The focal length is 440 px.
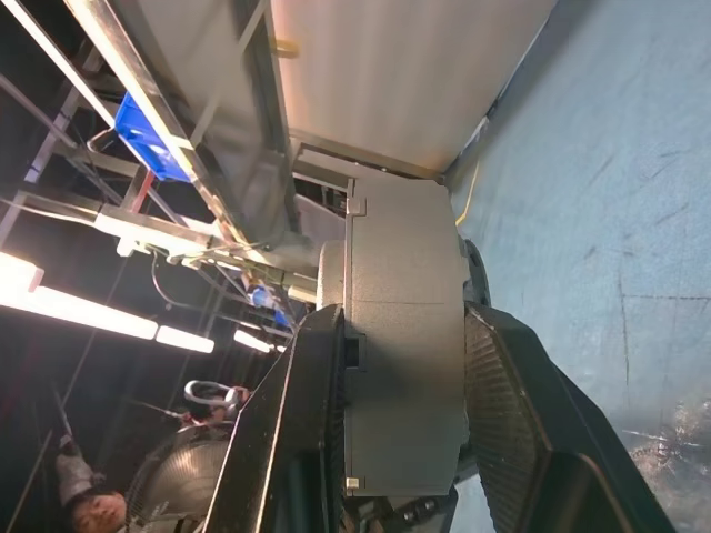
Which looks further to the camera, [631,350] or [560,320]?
[560,320]

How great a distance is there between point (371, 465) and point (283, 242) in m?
0.93

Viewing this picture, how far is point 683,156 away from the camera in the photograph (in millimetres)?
278

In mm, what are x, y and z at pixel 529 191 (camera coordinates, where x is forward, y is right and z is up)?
(531, 218, 90)

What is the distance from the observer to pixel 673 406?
0.735 ft

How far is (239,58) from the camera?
2.120ft

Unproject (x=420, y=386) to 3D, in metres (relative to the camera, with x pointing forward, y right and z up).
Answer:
(0.090, 0.015, -0.025)

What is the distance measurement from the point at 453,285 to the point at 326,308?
0.03 m

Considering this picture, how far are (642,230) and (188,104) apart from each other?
20.00 inches

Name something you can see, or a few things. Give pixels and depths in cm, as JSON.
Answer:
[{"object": "lid", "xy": [334, 279], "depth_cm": 10.1}]

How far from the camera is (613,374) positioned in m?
0.28

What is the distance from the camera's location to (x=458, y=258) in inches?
3.86

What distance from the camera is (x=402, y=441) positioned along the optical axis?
9.4 cm

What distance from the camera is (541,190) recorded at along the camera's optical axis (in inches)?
19.48

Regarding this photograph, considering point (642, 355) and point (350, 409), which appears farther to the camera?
point (642, 355)

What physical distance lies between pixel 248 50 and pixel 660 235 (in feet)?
2.05

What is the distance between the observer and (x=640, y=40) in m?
0.38

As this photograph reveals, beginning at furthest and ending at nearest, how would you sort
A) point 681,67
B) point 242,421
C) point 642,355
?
point 681,67 → point 642,355 → point 242,421
